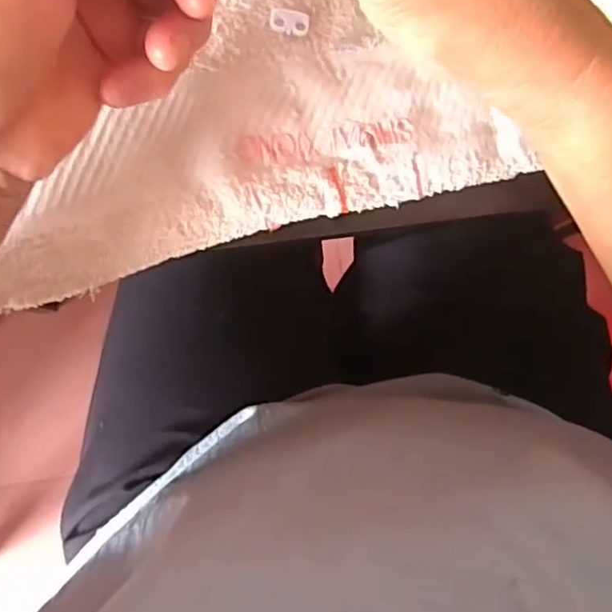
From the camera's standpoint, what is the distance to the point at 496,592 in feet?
0.74

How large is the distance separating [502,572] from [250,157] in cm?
19.7

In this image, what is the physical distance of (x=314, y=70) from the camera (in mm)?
293

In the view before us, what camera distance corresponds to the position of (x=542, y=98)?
197 mm

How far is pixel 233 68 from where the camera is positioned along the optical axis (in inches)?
11.49

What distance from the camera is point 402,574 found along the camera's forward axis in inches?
9.30

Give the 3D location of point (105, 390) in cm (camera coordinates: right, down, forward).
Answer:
(-14.7, 5.9, 49.7)

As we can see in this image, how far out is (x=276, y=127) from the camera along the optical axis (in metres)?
0.29

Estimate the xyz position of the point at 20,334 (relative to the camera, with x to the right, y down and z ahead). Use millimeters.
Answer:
(-438, 36, 1037)

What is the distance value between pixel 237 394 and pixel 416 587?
0.900 ft

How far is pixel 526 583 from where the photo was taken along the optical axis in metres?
0.23

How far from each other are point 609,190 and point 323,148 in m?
0.13

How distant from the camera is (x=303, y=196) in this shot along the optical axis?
11.10 inches

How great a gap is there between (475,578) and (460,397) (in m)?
0.18

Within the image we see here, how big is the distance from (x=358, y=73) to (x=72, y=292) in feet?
0.54

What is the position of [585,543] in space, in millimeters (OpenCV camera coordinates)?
(104, 85, 237)

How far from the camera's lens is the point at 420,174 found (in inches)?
11.25
